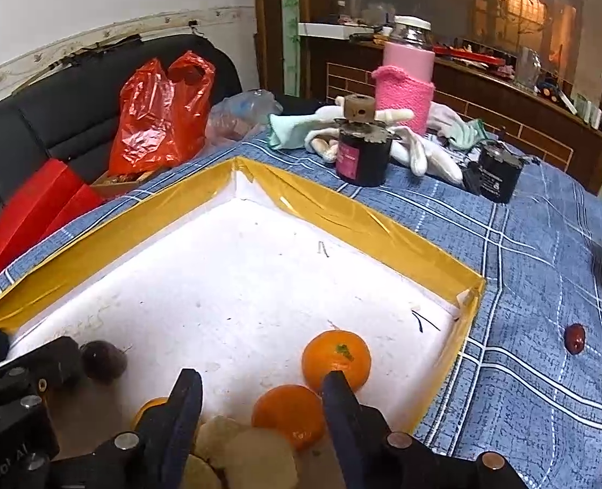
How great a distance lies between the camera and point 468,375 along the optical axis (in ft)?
0.588

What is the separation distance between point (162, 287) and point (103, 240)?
5.8 cm

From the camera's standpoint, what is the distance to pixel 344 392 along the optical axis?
0.096 m

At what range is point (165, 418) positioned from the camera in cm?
7.4

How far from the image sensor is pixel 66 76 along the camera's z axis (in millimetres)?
797

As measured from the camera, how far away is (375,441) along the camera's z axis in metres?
0.073

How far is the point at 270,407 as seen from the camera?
0.443 feet

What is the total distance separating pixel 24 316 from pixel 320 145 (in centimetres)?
33.3

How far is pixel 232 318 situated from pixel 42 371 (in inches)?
4.90

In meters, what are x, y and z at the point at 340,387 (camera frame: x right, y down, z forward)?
(0.014, 0.045, 0.099)

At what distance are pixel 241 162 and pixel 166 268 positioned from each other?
0.115 meters

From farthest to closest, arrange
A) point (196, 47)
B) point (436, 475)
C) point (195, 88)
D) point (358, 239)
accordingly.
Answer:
point (196, 47) > point (195, 88) > point (358, 239) > point (436, 475)

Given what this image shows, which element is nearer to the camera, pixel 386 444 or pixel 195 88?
pixel 386 444

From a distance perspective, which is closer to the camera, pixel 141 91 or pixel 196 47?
pixel 141 91

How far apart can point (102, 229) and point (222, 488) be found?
0.611 feet

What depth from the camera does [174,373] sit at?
0.167m

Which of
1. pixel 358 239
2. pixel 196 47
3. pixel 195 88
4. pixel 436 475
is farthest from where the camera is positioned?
pixel 196 47

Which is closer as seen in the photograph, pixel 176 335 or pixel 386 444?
pixel 386 444

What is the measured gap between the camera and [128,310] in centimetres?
19.8

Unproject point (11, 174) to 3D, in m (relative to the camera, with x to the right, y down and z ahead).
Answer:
(-0.812, -0.245, 0.666)

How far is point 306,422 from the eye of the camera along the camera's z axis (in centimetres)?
13.1

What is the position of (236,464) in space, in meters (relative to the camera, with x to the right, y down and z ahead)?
(-0.025, 0.091, 0.114)

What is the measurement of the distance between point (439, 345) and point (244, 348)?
4.92 inches
